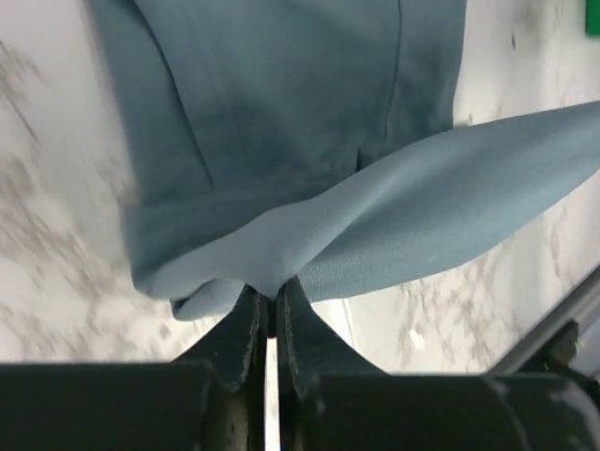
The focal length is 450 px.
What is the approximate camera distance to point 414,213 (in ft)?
0.676

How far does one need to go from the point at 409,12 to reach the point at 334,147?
0.362ft

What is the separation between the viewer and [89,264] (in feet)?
0.763

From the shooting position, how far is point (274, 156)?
0.277 metres

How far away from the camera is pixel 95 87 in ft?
0.697

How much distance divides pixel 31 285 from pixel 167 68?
12.9 cm

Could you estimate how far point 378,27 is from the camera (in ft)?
0.994

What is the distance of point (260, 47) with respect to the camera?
25.8cm

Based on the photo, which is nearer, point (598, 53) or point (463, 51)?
point (463, 51)

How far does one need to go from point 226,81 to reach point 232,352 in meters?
0.195

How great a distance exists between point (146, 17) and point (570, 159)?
0.227m

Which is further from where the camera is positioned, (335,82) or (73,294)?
(335,82)

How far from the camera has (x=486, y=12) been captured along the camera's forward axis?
0.370m

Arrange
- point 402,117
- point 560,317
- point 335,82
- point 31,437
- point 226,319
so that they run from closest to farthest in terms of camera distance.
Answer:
point 31,437 < point 226,319 < point 335,82 < point 402,117 < point 560,317

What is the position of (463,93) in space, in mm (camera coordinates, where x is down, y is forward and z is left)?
(-109, 379, -134)

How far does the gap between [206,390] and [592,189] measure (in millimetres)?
667

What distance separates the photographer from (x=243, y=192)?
0.268m

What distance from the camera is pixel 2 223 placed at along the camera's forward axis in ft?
0.668

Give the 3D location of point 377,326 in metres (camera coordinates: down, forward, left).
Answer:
(0.087, 0.394, -0.066)

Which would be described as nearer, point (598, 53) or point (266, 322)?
point (266, 322)

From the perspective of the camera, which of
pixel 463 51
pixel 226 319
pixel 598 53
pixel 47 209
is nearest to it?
pixel 226 319

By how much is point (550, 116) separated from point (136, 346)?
0.259 m

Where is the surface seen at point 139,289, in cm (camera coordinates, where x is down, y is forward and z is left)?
(3.6, 25.1, 9.1)
